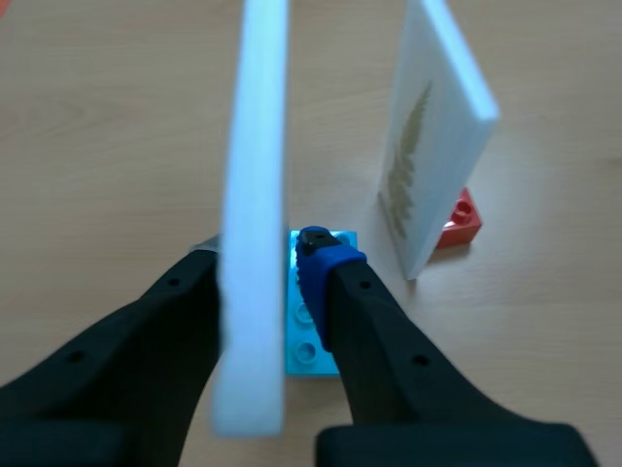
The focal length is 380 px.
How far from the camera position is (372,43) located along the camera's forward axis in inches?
10.63

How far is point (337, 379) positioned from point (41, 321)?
0.559 feet

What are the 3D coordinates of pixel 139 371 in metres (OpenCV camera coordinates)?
(-0.033, 0.026, 0.071)

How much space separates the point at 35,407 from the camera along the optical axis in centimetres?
5.3

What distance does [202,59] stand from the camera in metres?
0.289

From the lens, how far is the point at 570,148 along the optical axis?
21.2 centimetres

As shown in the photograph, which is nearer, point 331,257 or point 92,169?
point 331,257

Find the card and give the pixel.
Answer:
[255,146]

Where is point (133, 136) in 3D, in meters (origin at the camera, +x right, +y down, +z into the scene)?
(-0.129, -0.066, 0.265)

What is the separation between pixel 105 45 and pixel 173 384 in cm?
33.4

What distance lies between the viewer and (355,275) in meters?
0.096

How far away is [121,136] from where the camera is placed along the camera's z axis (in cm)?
26.6

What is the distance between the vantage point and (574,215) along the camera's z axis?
19.5 centimetres

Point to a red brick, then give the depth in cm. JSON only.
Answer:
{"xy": [462, 219], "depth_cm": 18.0}

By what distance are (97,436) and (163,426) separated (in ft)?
0.133

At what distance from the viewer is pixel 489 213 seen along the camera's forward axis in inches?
7.94

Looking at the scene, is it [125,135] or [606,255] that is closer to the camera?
[606,255]

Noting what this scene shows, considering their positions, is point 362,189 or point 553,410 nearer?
point 553,410

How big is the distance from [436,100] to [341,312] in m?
0.068
